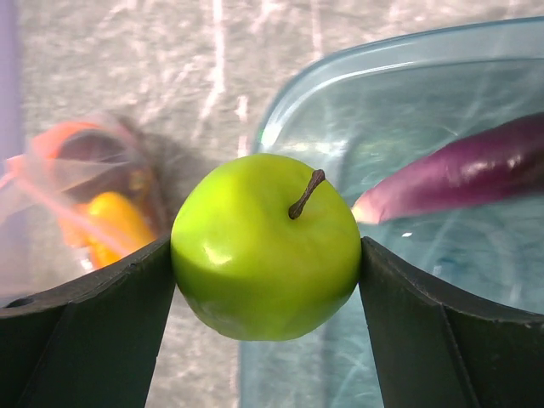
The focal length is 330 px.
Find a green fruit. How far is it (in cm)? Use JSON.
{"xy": [263, 275], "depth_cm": 10.8}
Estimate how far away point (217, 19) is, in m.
0.34
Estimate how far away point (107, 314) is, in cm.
8.8
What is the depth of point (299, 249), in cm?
11.3
